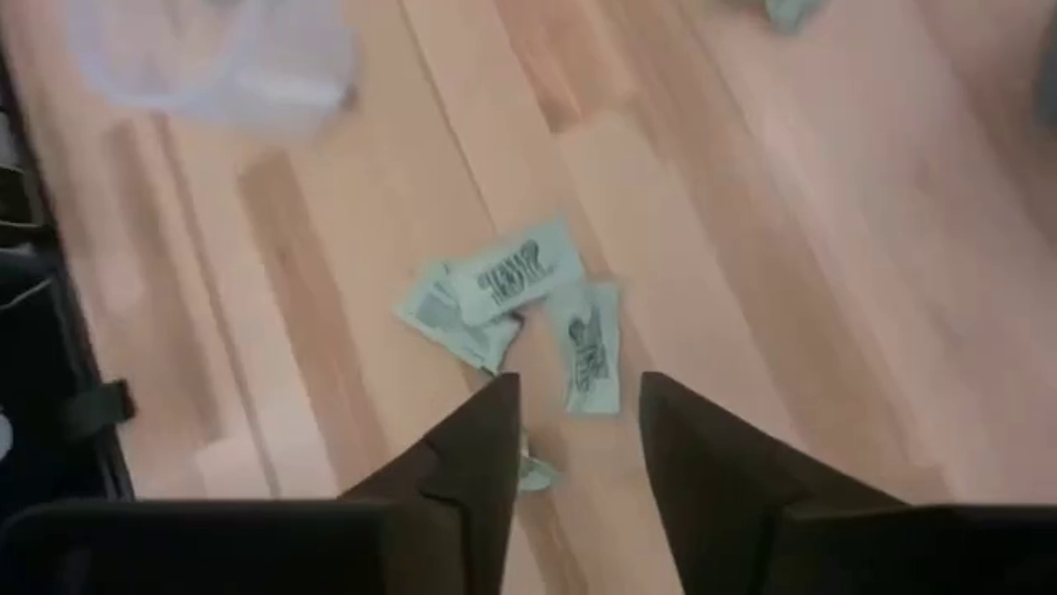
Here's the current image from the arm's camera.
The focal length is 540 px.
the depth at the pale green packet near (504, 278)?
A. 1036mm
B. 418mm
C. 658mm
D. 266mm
D
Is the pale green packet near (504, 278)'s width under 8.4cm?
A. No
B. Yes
B
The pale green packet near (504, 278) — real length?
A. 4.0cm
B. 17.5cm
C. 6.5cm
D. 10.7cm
C
